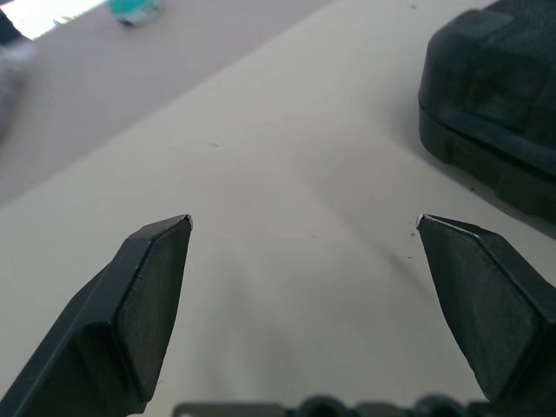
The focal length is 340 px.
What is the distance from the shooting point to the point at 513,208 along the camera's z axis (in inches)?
5.64

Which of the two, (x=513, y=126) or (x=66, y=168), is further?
(x=66, y=168)

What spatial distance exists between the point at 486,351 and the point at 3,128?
393 mm

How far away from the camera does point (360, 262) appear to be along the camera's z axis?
0.14m

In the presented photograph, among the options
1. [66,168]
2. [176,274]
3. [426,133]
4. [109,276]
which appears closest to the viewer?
[109,276]

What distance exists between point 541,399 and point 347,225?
99 mm

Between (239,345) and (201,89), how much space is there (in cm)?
19.8

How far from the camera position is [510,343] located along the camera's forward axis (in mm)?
63

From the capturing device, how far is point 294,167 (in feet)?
0.60

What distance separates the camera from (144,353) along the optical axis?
0.07m

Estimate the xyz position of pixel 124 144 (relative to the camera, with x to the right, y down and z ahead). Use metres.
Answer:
(-0.110, -0.046, 0.243)

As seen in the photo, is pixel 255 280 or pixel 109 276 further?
pixel 255 280

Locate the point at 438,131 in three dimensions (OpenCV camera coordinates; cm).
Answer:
(7.2, -3.5, 15.5)

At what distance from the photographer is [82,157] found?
247mm

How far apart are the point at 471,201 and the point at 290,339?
0.10 m

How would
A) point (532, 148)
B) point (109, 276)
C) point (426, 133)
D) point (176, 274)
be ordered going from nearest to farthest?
point (109, 276) < point (176, 274) < point (532, 148) < point (426, 133)

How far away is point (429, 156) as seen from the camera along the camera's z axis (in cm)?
16.7

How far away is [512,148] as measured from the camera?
13.1 cm

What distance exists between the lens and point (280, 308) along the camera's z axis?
0.13 m

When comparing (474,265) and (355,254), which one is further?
(355,254)

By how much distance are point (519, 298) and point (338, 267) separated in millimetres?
82

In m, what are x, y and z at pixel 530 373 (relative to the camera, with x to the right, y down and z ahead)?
(0.045, 0.029, 0.061)

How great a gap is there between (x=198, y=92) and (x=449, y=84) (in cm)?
17.7
